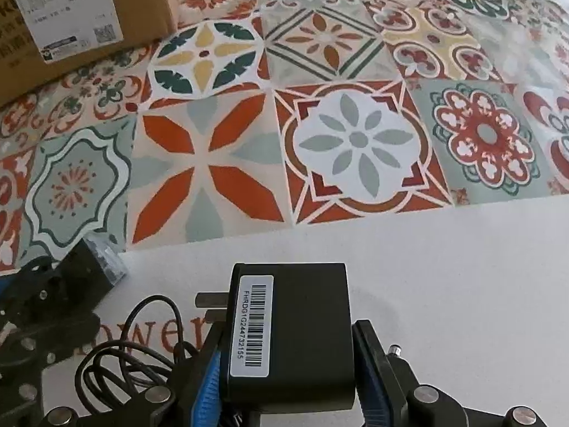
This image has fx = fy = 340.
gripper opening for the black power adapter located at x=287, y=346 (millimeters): 40
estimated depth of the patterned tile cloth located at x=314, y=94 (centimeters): 20.4
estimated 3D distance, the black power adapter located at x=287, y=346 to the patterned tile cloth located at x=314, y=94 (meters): 0.163
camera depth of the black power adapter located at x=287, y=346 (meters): 0.102
